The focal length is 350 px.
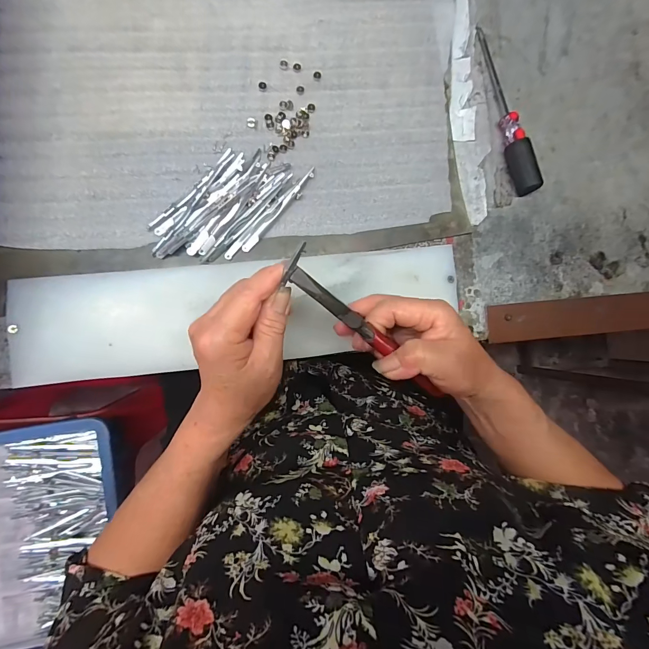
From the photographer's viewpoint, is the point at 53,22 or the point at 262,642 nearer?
the point at 262,642

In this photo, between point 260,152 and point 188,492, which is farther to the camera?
point 260,152

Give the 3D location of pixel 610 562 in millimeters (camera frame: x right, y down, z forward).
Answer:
(152, 126, 184)

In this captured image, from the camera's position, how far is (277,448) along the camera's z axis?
1.082ft

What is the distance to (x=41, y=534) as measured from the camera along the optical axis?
1.366 feet

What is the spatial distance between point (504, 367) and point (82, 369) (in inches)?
42.87

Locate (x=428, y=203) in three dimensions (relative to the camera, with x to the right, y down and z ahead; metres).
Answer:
(0.105, -0.122, 0.349)

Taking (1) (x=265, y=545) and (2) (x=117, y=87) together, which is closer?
(1) (x=265, y=545)

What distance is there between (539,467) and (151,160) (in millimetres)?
433

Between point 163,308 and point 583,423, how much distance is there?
1.30 m

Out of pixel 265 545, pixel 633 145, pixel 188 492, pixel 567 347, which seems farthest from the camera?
pixel 567 347

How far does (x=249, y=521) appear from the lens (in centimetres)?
24.1

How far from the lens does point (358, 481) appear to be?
25.4 cm

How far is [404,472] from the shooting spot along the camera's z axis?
258 mm

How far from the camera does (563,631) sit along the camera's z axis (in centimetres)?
15.7

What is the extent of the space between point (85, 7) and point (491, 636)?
554mm

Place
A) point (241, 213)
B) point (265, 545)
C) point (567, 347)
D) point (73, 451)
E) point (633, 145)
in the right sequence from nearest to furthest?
point (265, 545) → point (241, 213) → point (633, 145) → point (73, 451) → point (567, 347)

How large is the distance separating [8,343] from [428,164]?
425mm

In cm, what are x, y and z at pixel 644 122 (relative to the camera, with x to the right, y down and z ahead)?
(35.6, -22.5, 38.5)

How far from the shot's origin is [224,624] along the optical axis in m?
0.18

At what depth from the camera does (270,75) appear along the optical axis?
1.115 feet

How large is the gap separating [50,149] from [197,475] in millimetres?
323

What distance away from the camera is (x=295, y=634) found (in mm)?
171
